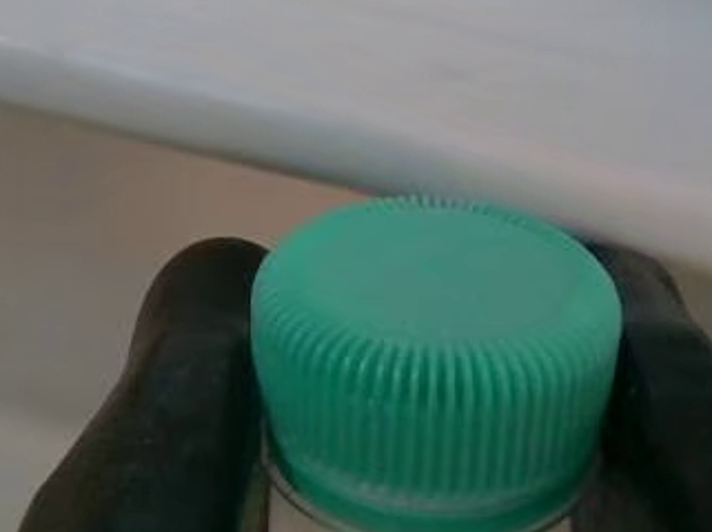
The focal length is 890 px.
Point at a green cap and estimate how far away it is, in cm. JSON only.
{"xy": [433, 338], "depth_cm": 6.6}
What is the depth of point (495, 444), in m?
0.065
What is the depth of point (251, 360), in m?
0.072
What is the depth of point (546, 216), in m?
0.087
